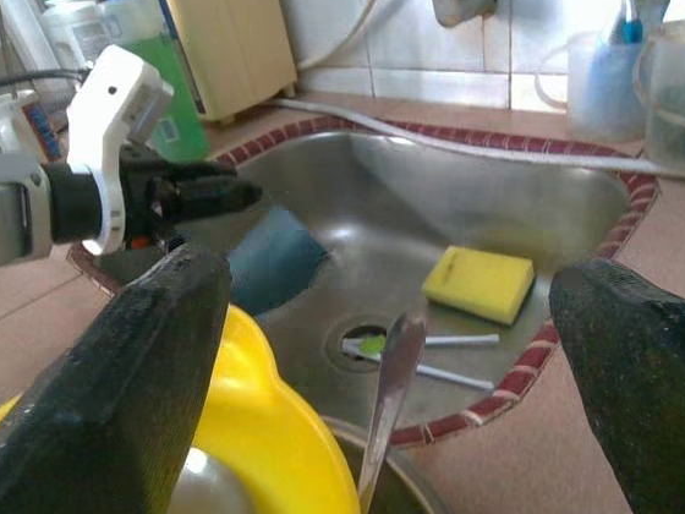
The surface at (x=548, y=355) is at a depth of 234 mm.
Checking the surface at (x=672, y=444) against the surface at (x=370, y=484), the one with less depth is the surface at (x=672, y=444).
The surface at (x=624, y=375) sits 76 mm from the camera.
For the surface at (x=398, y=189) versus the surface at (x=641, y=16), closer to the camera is the surface at (x=641, y=16).
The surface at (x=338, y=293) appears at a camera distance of 582 mm.
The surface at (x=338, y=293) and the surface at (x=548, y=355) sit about 363 mm from each other.
